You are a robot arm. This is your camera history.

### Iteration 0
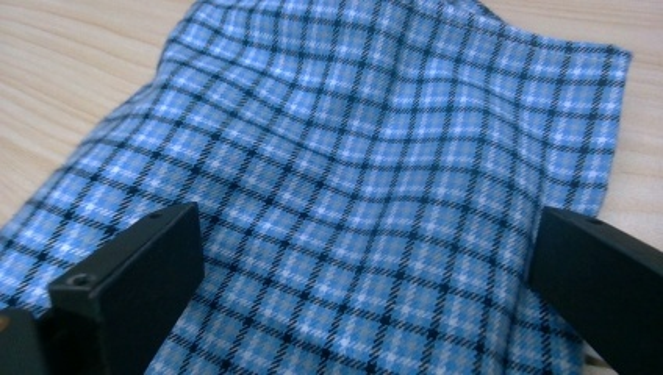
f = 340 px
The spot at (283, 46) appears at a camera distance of eleven centimetres.
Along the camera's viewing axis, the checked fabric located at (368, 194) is ten centimetres out.
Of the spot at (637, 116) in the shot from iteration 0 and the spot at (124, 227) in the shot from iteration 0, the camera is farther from the spot at (637, 116) in the shot from iteration 0.

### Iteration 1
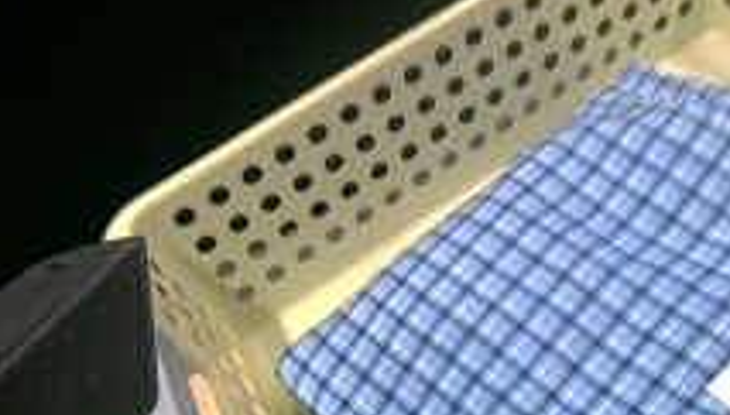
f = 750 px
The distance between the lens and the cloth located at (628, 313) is twenty-three centimetres.
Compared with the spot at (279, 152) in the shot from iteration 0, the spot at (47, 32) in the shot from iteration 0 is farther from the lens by ten centimetres.
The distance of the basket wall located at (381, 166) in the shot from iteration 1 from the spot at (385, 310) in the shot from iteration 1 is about nine centimetres.

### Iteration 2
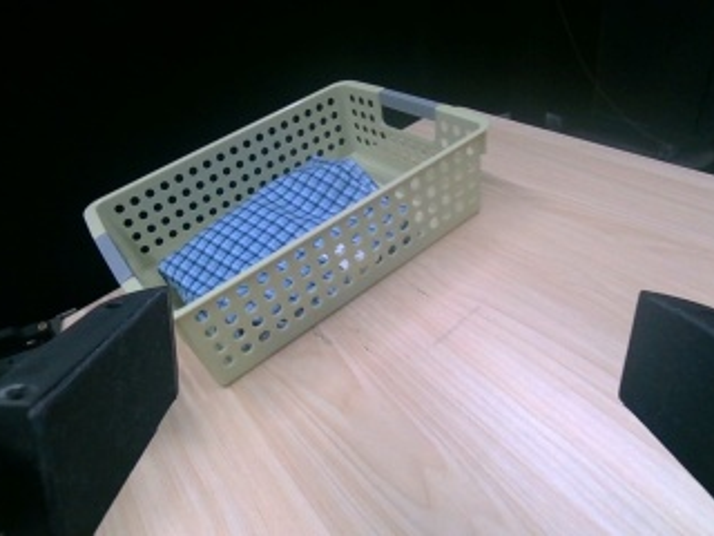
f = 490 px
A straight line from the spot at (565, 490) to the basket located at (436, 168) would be twenty-three centimetres long.
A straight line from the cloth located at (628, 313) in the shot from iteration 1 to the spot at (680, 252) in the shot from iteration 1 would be three centimetres long.
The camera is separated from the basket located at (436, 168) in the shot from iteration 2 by thirty-seven centimetres.
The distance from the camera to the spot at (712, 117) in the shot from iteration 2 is one hundred thirty-nine centimetres.
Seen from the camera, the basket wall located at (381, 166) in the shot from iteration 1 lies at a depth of thirty-two centimetres.
